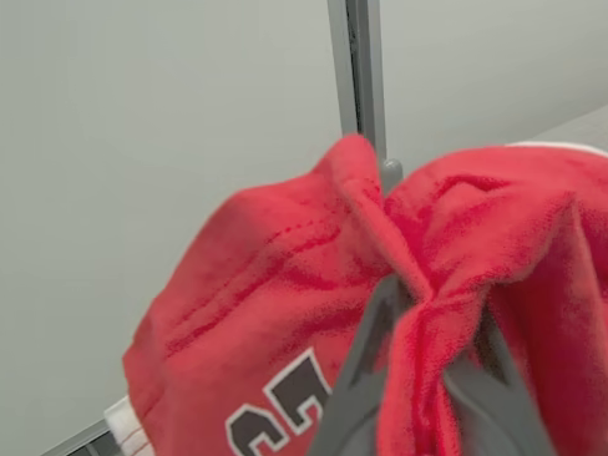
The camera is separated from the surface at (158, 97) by 650 millimetres.
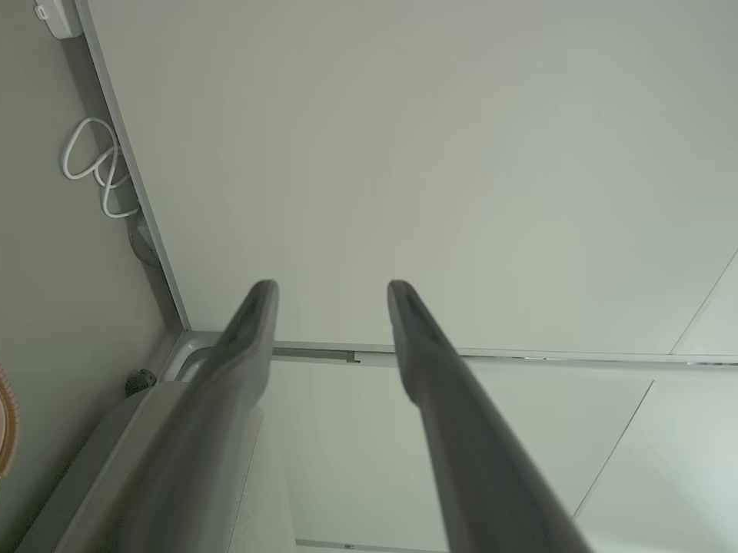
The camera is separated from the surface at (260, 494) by 597 millimetres.
